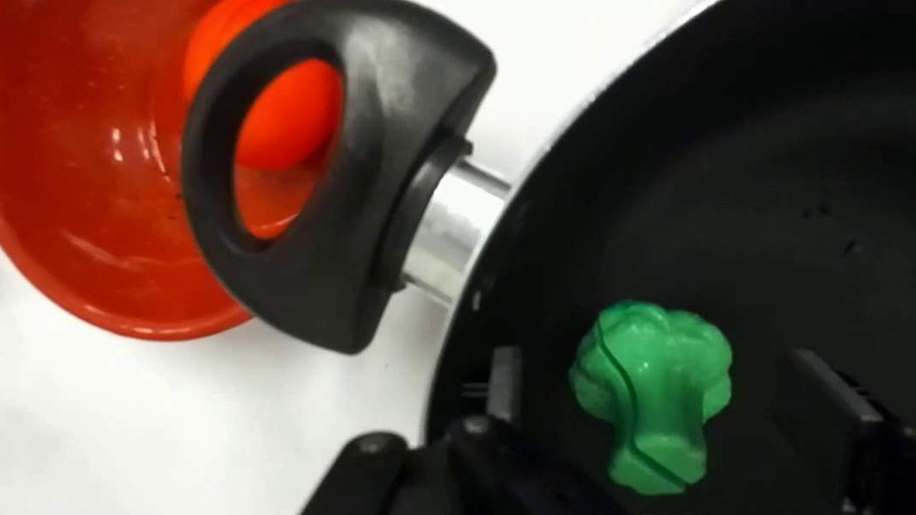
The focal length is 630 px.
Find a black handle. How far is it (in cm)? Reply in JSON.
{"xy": [378, 129], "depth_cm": 14.1}
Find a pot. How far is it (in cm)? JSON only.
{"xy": [908, 173], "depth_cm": 19.4}
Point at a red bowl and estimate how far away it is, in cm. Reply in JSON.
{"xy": [73, 216], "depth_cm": 24.7}
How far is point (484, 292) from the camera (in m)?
0.16
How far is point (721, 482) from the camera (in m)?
0.23
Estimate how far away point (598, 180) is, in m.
0.18
